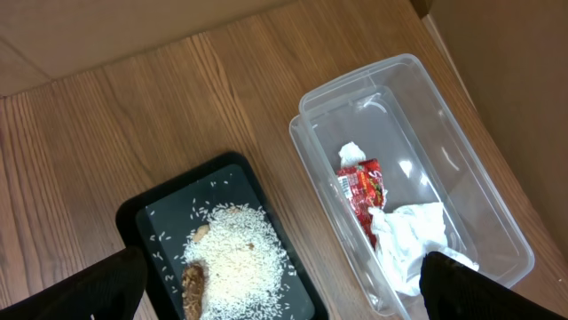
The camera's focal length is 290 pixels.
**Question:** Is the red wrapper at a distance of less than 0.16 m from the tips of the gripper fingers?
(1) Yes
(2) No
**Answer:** 2

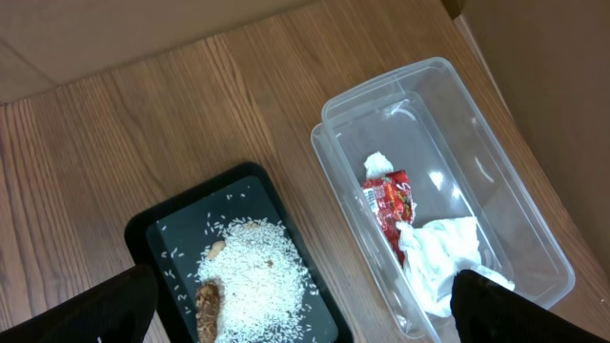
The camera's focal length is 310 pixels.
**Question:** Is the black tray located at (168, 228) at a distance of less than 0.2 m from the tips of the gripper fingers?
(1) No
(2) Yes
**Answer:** 1

